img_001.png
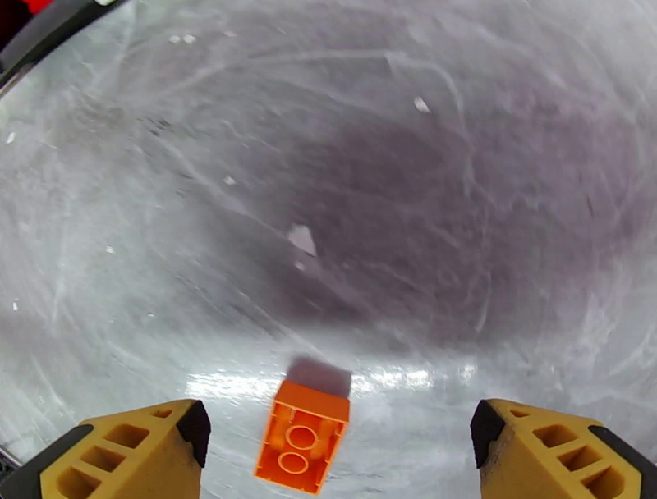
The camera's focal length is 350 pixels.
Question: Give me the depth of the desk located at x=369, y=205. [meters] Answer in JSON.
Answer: {"result_m": 0.139}

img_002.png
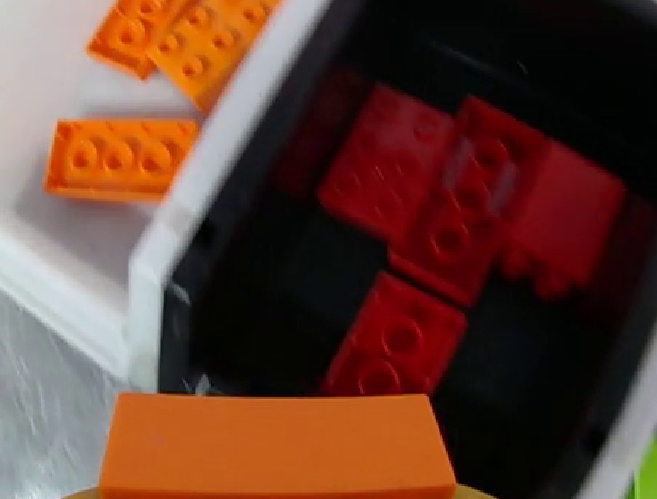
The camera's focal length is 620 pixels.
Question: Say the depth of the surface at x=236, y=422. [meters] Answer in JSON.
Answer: {"result_m": 0.080}

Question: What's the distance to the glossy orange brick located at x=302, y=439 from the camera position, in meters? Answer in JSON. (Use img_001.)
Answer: {"result_m": 0.128}

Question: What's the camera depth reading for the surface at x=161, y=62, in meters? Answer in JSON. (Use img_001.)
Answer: {"result_m": 0.140}

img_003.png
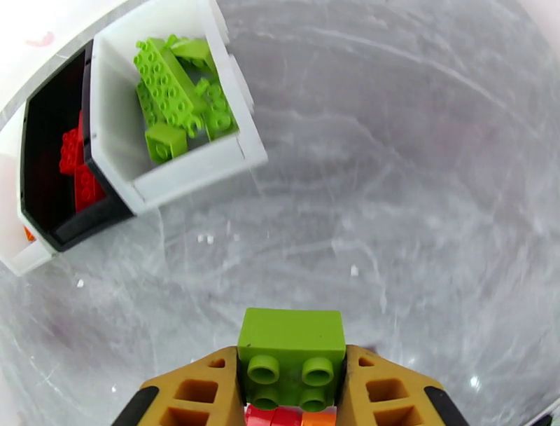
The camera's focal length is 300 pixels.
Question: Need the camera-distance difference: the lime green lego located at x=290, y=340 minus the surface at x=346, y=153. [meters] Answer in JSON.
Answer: {"result_m": -0.154}

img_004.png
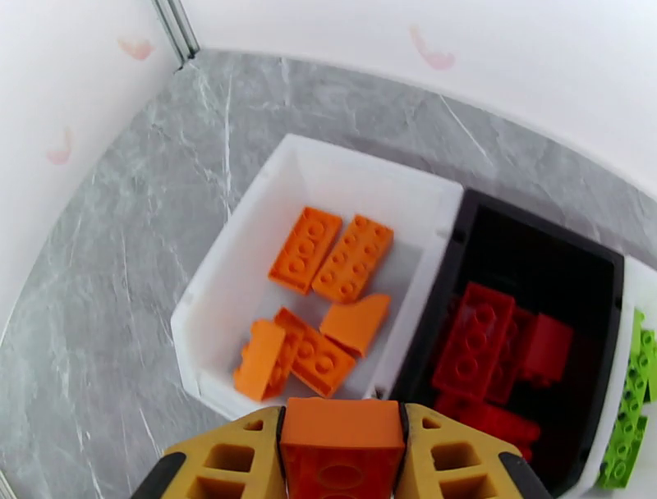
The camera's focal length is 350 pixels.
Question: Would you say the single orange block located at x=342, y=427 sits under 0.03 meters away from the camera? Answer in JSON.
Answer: {"result": false}

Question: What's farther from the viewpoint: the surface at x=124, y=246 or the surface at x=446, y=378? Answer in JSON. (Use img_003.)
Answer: {"result": "surface at x=124, y=246"}

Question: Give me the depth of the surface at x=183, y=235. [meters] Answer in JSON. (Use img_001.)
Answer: {"result_m": 0.146}

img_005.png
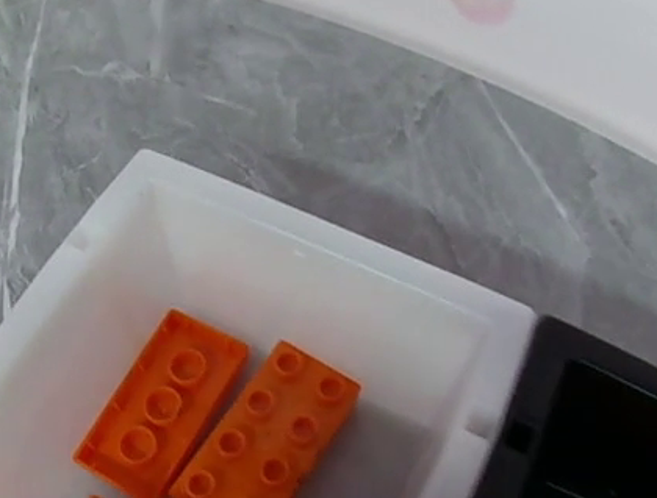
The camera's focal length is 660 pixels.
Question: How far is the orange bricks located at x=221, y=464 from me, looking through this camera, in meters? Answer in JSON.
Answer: {"result_m": 0.192}

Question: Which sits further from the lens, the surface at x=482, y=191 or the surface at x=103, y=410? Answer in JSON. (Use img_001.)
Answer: {"result": "surface at x=103, y=410"}

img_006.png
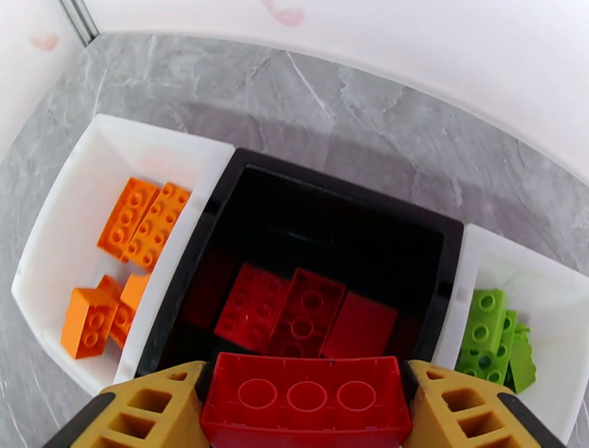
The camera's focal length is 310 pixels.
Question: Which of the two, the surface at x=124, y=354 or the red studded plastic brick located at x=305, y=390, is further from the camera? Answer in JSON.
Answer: {"result": "surface at x=124, y=354"}

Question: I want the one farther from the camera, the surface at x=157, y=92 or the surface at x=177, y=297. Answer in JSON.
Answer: {"result": "surface at x=157, y=92"}

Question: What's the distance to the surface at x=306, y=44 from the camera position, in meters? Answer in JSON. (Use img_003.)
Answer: {"result_m": 0.248}

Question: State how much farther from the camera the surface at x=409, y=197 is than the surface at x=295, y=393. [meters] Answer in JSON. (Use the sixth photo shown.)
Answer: {"result_m": 0.149}

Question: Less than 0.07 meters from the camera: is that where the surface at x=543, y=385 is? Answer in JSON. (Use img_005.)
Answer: {"result": false}

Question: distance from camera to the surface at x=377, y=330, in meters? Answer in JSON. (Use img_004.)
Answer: {"result_m": 0.209}

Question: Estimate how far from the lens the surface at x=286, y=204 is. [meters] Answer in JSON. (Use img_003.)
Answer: {"result_m": 0.236}

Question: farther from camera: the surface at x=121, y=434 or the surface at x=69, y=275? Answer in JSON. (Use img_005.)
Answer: {"result": "surface at x=121, y=434"}

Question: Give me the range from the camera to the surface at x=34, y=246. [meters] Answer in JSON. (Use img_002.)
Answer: {"result_m": 0.200}

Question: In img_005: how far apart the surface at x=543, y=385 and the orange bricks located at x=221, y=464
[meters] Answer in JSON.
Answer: {"result_m": 0.100}

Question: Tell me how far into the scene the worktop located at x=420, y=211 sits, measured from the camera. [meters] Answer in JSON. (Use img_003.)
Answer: {"result_m": 0.221}

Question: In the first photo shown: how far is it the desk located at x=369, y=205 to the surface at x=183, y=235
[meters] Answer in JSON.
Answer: {"result_m": 0.084}

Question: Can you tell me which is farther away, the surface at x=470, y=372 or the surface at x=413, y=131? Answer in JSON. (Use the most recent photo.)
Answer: {"result": "surface at x=413, y=131"}

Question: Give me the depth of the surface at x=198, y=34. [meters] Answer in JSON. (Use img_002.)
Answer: {"result_m": 0.227}

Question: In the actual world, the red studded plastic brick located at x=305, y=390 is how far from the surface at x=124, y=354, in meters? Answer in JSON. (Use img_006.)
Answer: {"result_m": 0.093}

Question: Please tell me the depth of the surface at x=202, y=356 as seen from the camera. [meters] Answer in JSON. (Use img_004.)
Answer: {"result_m": 0.196}

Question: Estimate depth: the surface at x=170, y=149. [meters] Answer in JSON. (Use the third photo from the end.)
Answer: {"result_m": 0.345}

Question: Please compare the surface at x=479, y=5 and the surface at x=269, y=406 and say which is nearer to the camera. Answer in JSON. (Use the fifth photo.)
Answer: {"result": "surface at x=269, y=406"}

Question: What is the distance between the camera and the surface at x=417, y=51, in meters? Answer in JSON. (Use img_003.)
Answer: {"result_m": 0.233}

